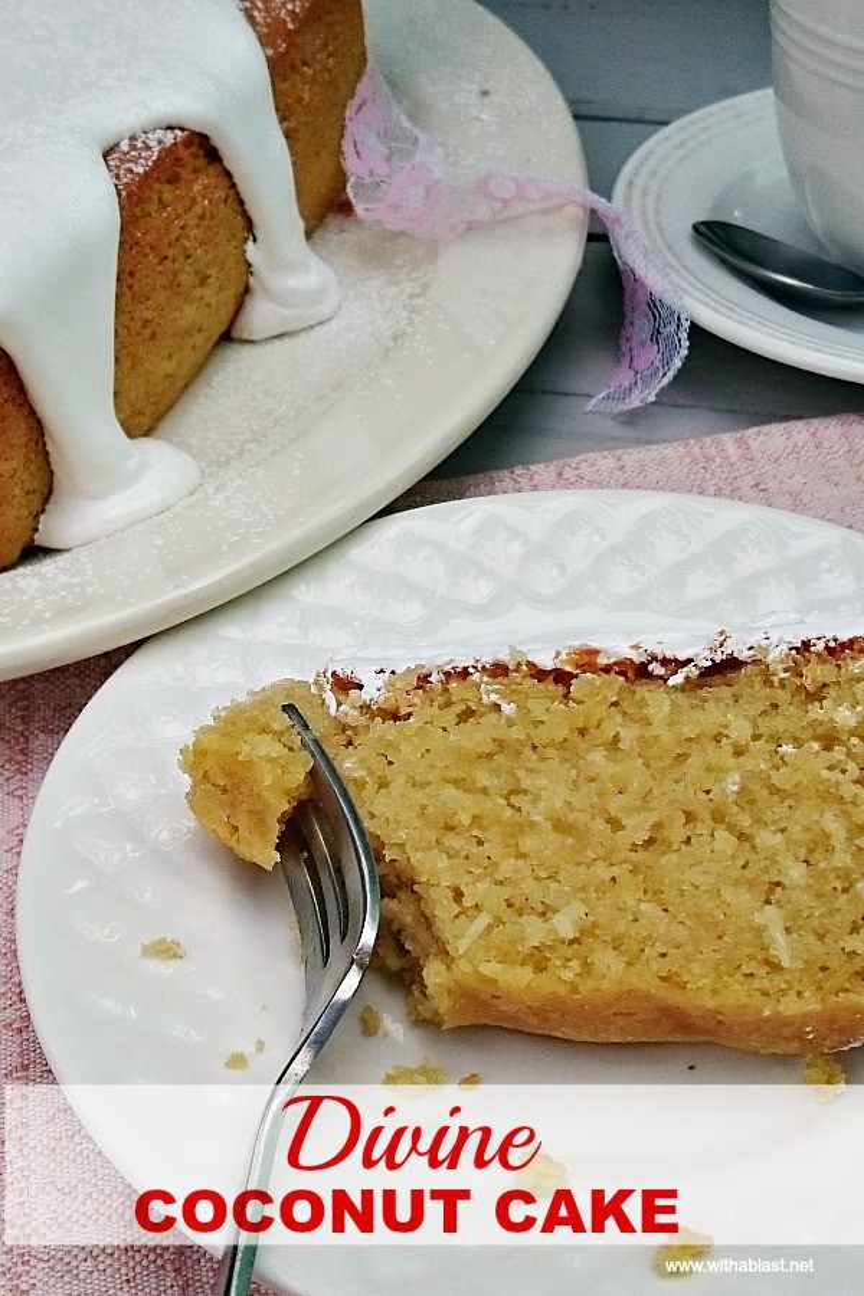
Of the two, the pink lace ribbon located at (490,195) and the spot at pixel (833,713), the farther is the pink lace ribbon located at (490,195).
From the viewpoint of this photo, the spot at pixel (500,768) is 0.522 meters away.
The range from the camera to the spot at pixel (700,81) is 0.849 meters.
